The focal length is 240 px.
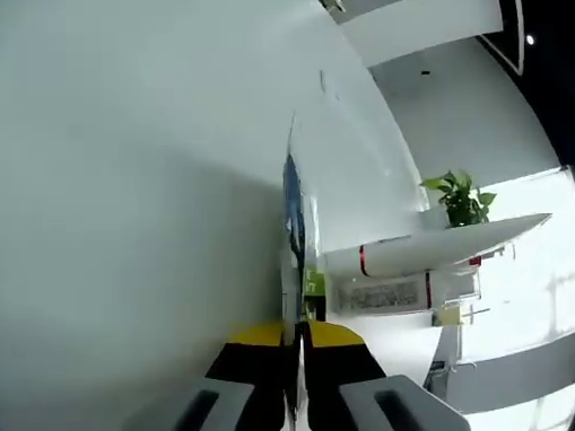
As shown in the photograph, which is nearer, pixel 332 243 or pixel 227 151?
pixel 227 151

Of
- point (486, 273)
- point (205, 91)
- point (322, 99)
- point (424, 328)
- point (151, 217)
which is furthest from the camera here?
point (486, 273)

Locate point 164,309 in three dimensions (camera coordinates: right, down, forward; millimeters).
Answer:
(-56, 43, 93)

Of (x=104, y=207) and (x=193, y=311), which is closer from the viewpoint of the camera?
(x=104, y=207)

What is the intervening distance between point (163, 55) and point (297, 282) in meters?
0.16

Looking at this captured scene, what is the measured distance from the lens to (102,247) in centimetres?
7.6

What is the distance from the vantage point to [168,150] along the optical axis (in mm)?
111

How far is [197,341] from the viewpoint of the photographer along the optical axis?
100 millimetres

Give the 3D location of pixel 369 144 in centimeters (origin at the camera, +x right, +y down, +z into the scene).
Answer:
(16.7, -14.3, 44.9)

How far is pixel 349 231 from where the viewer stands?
267 millimetres

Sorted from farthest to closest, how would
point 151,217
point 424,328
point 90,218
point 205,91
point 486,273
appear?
1. point 486,273
2. point 424,328
3. point 205,91
4. point 151,217
5. point 90,218

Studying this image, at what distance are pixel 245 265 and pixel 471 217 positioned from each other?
1.03 meters

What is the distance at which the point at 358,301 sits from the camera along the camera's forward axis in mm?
182

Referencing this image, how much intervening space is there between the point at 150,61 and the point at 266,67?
0.425ft

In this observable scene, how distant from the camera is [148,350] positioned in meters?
0.08

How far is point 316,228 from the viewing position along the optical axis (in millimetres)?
207

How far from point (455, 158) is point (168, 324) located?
2.72 meters

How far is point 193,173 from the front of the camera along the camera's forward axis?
0.12 meters

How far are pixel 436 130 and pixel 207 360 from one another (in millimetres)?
2861

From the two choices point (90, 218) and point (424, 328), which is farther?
point (424, 328)

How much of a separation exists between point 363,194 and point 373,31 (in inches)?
93.30

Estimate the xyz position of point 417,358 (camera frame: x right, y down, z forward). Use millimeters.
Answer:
(348, 391, 490)

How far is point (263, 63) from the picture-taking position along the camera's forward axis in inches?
8.00
